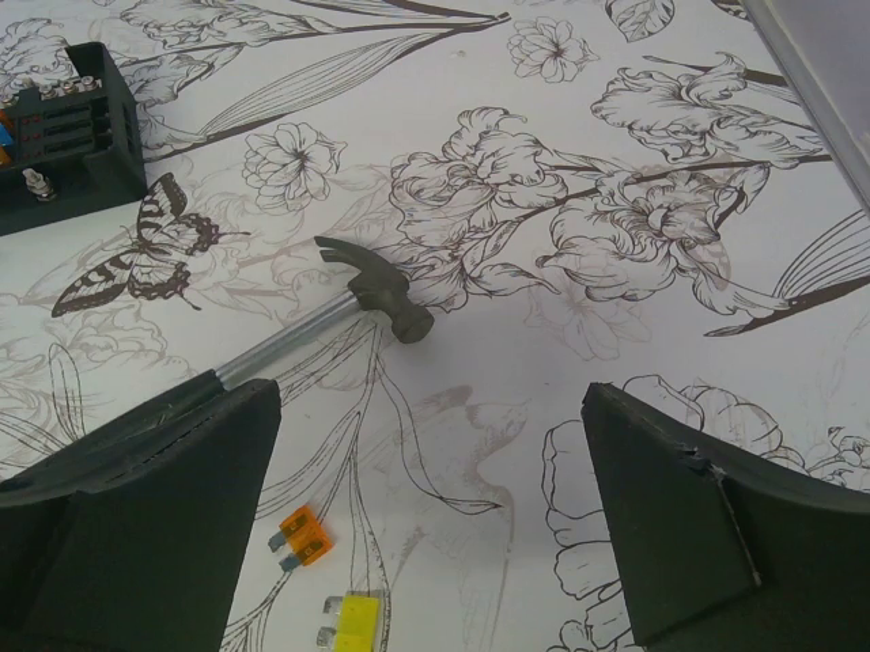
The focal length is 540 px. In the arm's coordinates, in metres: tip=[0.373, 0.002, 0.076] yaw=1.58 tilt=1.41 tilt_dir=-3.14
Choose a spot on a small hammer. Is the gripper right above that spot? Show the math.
Small hammer: at (378, 288)
Spot straight below the gripper: (421, 465)
Offset right in the picture ~ -0.018 m
Offset up in the picture ~ 0.071 m
Picture right, in the arm's axes = (cos(yaw), sin(yaw)) = (cos(1.58), sin(1.58)) = (-0.009, 1.000)
Picture up, in the arm's axes = (-sin(yaw), cos(yaw)) = (-1.000, -0.009)
Move = offset right * picture right + offset up * picture up = -0.018 * (-0.009, 1.000) + 0.071 * (-1.000, -0.009) = (-0.071, -0.019) m
Target = tip + move = (0.373, 0.002) + (-0.071, -0.019) = (0.302, -0.017) m
Length of the move = sqrt((-0.071)**2 + (-0.019)**2) = 0.073 m
Lined up (within 0.02 m)? 0.073 >= 0.02, so no
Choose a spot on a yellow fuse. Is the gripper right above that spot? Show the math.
Yellow fuse: at (358, 621)
Spot straight below the gripper: (421, 465)
Offset right in the picture ~ -0.020 m
Offset up in the picture ~ -0.054 m
Picture right, in the arm's axes = (cos(yaw), sin(yaw)) = (cos(1.58), sin(1.58)) = (-0.009, 1.000)
Picture up, in the arm's axes = (-sin(yaw), cos(yaw)) = (-1.000, -0.009)
Move = offset right * picture right + offset up * picture up = -0.020 * (-0.009, 1.000) + (-0.054) * (-1.000, -0.009) = (0.054, -0.020) m
Target = tip + move = (0.373, 0.002) + (0.054, -0.020) = (0.427, -0.018) m
Length of the move = sqrt(0.054**2 + (-0.020)**2) = 0.058 m
Lined up (within 0.02 m)? 0.058 >= 0.02, so no
